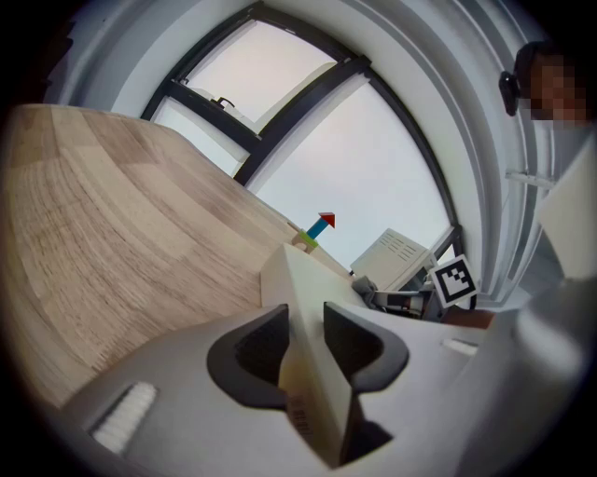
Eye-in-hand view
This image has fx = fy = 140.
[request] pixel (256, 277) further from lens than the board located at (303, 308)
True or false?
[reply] True.
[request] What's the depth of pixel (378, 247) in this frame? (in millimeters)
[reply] Around 547 mm.
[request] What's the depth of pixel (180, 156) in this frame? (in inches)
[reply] Maybe 10.3 in.
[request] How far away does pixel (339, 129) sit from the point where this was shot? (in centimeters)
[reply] It's roughly 70.0 cm from the lens.
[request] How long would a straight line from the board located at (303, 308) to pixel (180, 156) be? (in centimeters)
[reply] Roughly 43.4 cm.
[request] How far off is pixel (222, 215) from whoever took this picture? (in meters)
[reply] The depth is 0.230 m.
